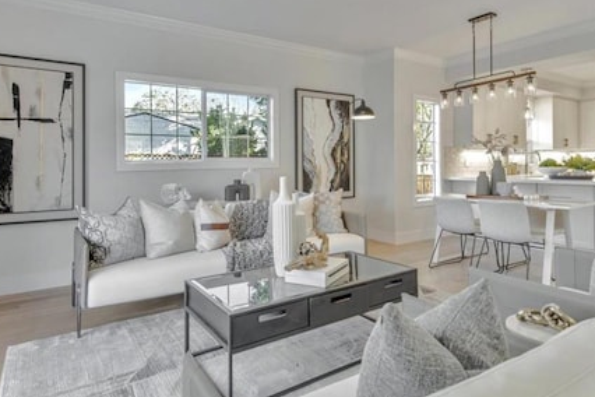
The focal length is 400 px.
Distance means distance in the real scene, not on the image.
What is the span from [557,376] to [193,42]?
4.56m

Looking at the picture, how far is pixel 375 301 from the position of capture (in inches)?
94.8

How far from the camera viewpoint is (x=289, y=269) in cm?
235

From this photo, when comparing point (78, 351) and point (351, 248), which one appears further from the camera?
point (351, 248)

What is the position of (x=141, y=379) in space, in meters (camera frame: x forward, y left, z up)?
(2.26, 0.83, -0.96)

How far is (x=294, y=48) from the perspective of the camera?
510cm

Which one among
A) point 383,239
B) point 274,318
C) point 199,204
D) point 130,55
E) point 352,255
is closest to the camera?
point 274,318

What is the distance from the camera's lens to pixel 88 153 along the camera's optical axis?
3934mm

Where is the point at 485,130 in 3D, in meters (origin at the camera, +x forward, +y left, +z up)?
(6.19, -3.01, 1.09)

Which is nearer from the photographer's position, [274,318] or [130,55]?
[274,318]

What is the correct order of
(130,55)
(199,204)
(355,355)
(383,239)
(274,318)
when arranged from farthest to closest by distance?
(383,239) > (130,55) > (199,204) > (355,355) > (274,318)

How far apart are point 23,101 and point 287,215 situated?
2.86m

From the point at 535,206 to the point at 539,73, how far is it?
13.2 ft

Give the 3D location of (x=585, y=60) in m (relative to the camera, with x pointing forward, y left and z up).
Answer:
(4.65, -3.55, 1.69)

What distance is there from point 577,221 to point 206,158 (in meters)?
4.38

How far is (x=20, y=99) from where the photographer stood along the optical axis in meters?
3.60

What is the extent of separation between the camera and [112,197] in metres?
4.08

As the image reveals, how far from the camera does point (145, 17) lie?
4071 millimetres

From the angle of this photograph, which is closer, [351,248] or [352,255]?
[352,255]

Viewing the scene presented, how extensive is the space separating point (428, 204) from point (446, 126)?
134 centimetres

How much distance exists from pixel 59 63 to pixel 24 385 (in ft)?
9.18

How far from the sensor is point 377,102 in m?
5.67

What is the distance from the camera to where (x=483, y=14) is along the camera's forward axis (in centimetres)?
398
